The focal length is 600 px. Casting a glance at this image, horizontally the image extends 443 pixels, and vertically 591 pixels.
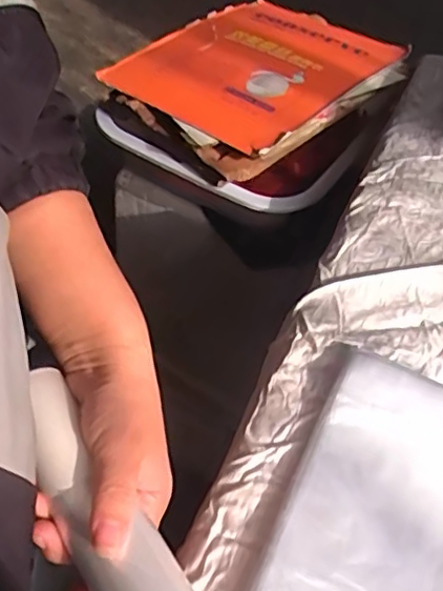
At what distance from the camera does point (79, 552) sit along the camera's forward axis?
0.29m

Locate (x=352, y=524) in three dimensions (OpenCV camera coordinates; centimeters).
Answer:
(7.0, 12.2, 33.2)

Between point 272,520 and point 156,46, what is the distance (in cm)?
59.1

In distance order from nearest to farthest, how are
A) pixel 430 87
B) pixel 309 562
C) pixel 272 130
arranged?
pixel 309 562 < pixel 272 130 < pixel 430 87

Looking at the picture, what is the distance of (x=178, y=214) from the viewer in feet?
2.33

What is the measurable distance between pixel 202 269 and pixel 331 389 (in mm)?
376

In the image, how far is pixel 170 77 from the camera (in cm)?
66.4

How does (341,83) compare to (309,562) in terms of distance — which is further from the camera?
(341,83)

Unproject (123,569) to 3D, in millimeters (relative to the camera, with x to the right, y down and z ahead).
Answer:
(-44, 121, 275)

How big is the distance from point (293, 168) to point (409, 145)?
0.15 metres

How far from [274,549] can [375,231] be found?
0.27 meters

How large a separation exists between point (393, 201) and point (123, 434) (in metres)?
0.33

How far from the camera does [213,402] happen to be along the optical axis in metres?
0.83

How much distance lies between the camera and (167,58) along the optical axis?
2.315ft

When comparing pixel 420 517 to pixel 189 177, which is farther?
pixel 189 177

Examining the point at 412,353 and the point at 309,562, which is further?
the point at 412,353

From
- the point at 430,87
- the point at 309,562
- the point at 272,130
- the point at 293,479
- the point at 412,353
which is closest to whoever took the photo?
the point at 309,562

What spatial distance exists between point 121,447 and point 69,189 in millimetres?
160

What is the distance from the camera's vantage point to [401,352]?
41.2 cm

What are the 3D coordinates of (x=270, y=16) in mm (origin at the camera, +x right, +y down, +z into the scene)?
(65, -373, 785)

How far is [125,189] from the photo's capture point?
0.74m

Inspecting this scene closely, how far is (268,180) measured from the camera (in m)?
0.72

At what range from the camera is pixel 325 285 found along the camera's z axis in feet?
1.49
